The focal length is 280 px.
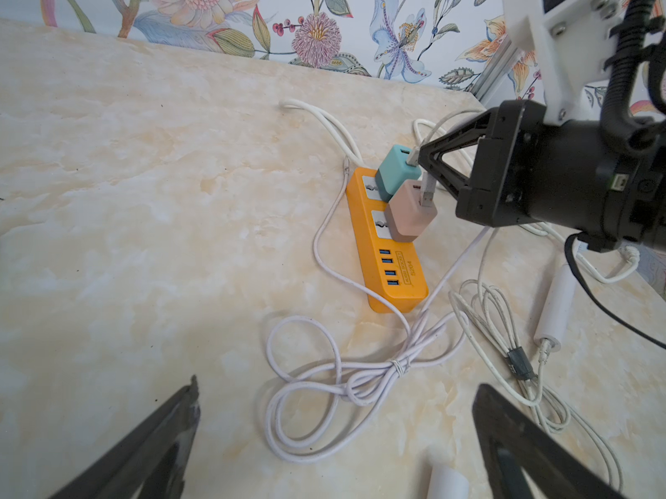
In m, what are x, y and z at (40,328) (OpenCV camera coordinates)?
(-0.188, 0.048, 0.184)

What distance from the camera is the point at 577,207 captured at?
13.6cm

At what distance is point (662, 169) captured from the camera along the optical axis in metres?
0.12

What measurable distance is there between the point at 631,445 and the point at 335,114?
19.90 inches

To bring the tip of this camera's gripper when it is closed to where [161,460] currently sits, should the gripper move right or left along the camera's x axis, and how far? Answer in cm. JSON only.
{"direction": "left", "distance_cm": 4.9}

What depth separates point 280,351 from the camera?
223 millimetres

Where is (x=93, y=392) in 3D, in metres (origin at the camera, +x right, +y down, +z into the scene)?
(-0.147, 0.082, 0.176)

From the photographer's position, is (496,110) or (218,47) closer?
(496,110)

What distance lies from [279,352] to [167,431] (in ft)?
0.47

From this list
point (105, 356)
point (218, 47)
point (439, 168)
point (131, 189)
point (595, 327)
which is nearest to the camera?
point (105, 356)

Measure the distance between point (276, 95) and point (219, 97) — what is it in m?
0.08

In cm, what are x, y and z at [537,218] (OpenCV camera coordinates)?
(12.0, -1.7, 16.2)

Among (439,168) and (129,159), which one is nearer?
(439,168)

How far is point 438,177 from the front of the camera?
0.745 feet

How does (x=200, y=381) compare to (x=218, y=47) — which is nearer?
(x=200, y=381)

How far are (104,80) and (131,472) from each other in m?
0.40

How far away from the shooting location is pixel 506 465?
8.2cm

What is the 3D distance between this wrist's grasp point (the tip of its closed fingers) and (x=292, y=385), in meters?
0.12

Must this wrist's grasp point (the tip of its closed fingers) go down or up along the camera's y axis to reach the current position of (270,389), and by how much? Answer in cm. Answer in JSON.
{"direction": "down", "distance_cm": 4.7}

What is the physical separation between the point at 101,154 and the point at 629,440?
1.902 feet

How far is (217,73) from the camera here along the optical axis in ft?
1.29

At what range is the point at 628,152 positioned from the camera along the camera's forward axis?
0.12 m

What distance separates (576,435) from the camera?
0.870 ft

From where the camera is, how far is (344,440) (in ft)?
0.66

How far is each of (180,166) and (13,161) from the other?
0.405 ft

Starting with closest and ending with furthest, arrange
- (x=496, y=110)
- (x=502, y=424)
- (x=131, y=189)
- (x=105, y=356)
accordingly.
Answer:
(x=502, y=424), (x=496, y=110), (x=105, y=356), (x=131, y=189)

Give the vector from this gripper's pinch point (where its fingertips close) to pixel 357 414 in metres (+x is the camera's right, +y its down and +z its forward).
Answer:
(0.017, 0.070, 0.120)
